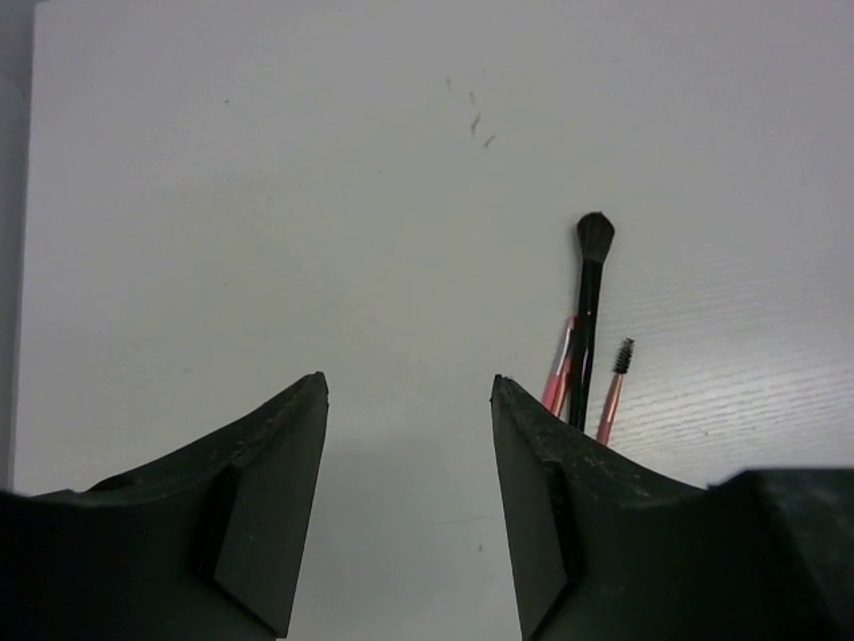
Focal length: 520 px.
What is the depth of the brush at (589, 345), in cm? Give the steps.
Physical size ≈ 12.7 cm
Edges: (585, 421), (596, 213)
Size in pixels = √((596 − 585)² + (421 − 213)²) = 208 px
Distance = focal length × physical size ÷ size in pixels = 520 × 12.7 ÷ 208 = 31.8 cm
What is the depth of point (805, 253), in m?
0.311
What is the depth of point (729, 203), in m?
0.325
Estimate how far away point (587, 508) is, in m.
0.064
